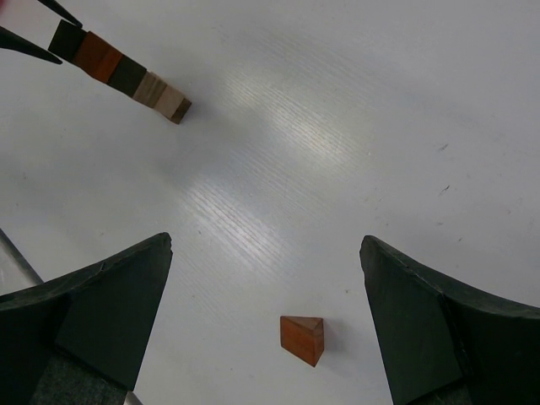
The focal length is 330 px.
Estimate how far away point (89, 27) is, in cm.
43.2
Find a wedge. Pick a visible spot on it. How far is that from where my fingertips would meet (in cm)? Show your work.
Where the fingertips would meet: at (264, 242), depth ≈ 14.9 cm
Wedge: at (303, 338), depth ≈ 28.2 cm
Forward = object depth − fingertip depth = 28.2 − 14.9 = 13.3 cm
Right of the fingertips ≈ 2.8 cm
Down from the fingertips ≈ 9.9 cm
Total distance = √(forward² + right² + down²) = √(13.3² + 2.8² + 9.9²) = 16.8 cm
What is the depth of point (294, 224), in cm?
32.2
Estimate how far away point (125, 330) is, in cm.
10.6
